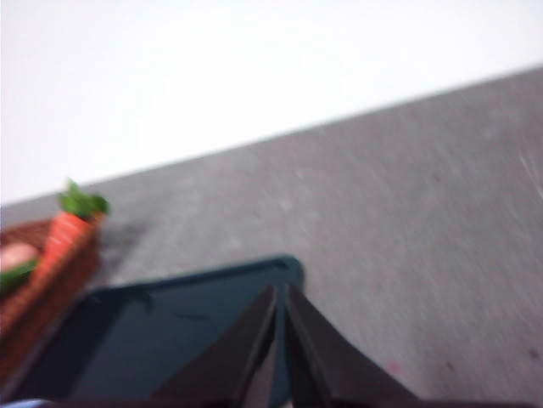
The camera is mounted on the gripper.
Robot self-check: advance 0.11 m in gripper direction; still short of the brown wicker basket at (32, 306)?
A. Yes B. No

A

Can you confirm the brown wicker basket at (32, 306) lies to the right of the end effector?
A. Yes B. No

B

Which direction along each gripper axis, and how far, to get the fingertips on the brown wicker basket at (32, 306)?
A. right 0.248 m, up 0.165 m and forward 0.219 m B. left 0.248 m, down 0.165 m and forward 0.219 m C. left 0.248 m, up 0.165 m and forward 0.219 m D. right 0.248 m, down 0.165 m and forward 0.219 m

B

